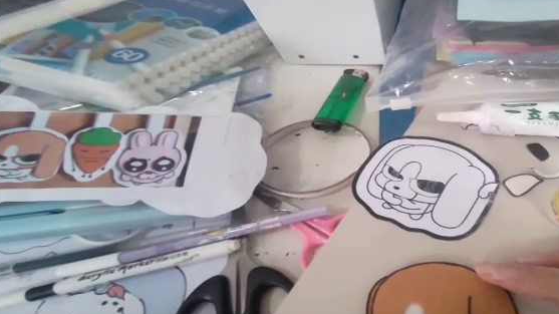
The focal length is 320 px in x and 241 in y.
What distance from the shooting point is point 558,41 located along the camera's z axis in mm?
135

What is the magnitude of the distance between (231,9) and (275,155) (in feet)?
0.572

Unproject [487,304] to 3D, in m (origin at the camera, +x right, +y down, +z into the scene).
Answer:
(0.087, 0.088, 0.120)

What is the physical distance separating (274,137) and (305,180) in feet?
0.181

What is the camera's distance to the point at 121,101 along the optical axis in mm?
242

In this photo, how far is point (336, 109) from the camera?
236 mm

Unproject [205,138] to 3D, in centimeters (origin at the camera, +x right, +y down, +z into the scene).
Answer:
(-4.1, -1.5, 22.4)

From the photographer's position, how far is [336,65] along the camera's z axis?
28.1 cm

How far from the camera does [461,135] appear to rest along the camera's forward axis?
0.580ft

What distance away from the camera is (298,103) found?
27.3cm

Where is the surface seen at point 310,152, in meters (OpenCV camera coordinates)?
(0.021, -0.004, 0.240)

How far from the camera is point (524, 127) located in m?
0.148

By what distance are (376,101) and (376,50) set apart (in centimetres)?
12.0

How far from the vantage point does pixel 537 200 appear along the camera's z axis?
13.7 centimetres

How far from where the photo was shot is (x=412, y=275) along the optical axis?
13.9 cm
